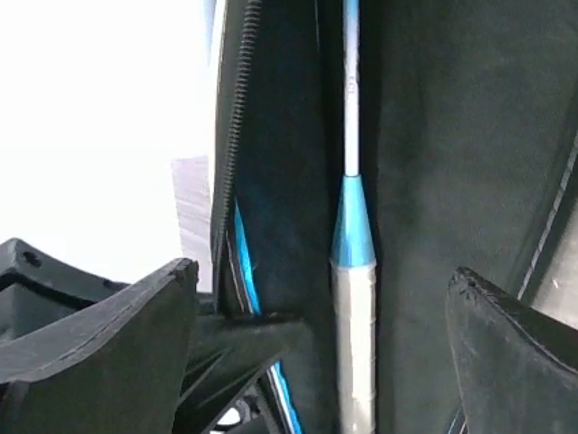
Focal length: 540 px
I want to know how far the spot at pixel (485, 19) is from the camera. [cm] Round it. 21 cm
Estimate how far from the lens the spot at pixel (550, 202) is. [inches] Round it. 9 in
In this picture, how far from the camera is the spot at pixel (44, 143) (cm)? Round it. 61 cm
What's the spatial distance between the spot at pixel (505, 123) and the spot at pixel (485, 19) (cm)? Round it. 4 cm
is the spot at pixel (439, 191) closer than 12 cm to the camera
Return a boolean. False
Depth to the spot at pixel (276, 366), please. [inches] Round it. 10 in
